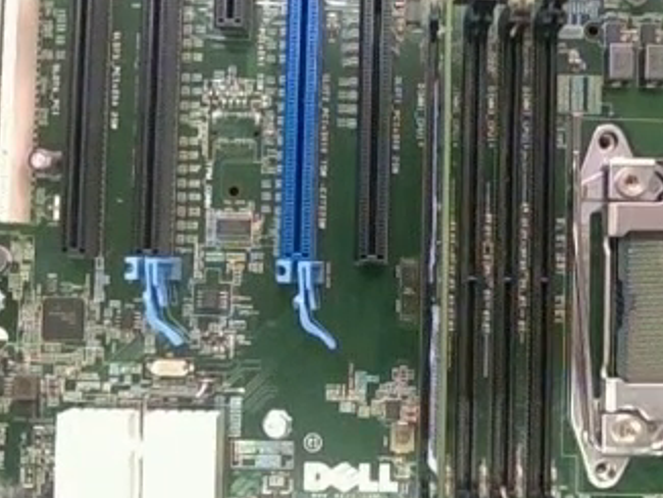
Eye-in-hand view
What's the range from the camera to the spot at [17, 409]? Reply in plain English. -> In camera coordinates, the spot at [17, 409] has a depth of 23.8 cm.
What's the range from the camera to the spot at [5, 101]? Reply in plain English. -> In camera coordinates, the spot at [5, 101] has a depth of 22.6 cm.
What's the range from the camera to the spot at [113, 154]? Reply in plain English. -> In camera coordinates, the spot at [113, 154] has a depth of 23.9 cm.
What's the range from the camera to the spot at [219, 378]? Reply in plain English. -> In camera coordinates, the spot at [219, 378] has a depth of 23.3 cm.
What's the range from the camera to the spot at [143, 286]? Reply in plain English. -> In camera coordinates, the spot at [143, 286] has a depth of 23.6 cm.
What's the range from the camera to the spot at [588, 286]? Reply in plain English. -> In camera coordinates, the spot at [588, 286] has a depth of 22.4 cm.
